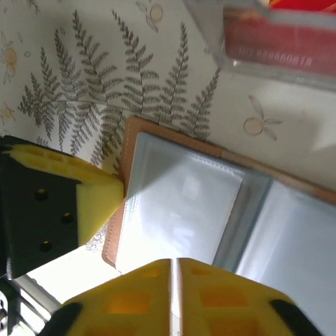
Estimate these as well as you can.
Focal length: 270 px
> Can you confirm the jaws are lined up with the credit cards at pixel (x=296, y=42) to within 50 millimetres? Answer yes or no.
No
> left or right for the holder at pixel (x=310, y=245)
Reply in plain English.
I'd say right.
